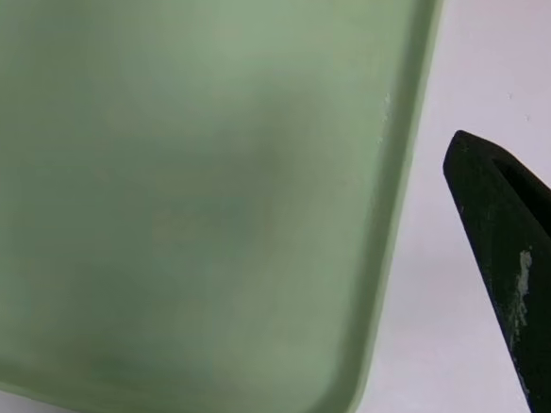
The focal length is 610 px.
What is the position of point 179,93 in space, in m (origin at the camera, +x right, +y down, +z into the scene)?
(-0.037, -0.043, 0.228)

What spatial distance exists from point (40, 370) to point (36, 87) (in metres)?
0.11

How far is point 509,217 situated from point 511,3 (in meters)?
0.17

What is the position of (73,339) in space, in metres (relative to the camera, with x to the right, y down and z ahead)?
(-0.074, 0.049, 0.218)

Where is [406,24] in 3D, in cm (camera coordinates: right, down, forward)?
(4.7, -6.8, 23.9)

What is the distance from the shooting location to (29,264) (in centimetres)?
21.8

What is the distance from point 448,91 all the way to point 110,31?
0.424 feet

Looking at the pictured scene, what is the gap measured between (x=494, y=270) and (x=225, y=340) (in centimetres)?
13.4

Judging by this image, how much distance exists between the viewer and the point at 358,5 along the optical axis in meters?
0.24

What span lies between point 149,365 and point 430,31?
0.523ft

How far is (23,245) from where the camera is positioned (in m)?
0.22

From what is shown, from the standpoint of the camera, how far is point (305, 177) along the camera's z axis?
0.23m

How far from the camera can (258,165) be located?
22.9 centimetres

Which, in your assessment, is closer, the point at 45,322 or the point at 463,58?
the point at 45,322

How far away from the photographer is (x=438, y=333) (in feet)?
0.77

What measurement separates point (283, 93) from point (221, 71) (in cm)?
2.5

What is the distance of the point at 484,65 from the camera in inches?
9.58

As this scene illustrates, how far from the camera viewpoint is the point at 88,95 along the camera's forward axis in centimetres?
22.5

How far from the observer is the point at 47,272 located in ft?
0.72
